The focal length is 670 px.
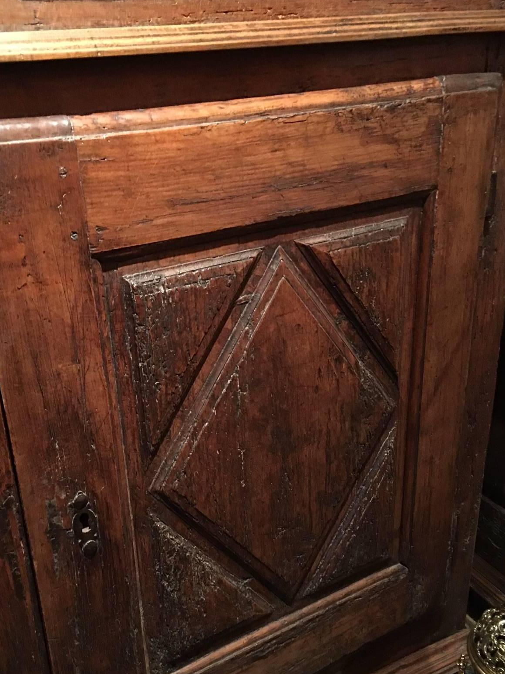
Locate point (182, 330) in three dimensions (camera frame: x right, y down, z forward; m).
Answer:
(-0.09, -0.01, 0.82)

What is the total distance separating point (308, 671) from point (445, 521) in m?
0.35

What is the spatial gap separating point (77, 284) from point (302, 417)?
387 millimetres

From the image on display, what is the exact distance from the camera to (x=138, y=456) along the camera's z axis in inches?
33.6

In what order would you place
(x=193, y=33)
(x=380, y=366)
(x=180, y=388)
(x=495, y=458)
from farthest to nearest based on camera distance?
1. (x=495, y=458)
2. (x=380, y=366)
3. (x=180, y=388)
4. (x=193, y=33)

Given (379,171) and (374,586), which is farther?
(374,586)

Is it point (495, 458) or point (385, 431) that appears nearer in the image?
point (385, 431)

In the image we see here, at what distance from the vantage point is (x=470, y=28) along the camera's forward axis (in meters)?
0.87

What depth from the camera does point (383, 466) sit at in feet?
3.54

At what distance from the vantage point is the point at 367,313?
96 centimetres

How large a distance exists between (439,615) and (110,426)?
880 millimetres

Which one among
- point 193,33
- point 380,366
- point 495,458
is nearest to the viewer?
point 193,33

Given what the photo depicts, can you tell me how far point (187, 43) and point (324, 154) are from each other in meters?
0.22

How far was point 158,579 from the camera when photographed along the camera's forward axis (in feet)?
3.03

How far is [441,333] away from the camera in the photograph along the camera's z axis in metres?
1.03

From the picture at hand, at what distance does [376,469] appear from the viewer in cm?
108

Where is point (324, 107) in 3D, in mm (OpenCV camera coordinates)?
(86, -273, 820)

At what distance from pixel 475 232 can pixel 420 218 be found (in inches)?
3.9

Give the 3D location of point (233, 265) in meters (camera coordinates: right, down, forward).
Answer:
(-0.02, -0.09, 0.83)

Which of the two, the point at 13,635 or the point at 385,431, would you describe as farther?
the point at 385,431

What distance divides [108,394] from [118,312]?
10 centimetres

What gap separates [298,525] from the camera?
1.02 metres

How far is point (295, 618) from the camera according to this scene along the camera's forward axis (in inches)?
42.2
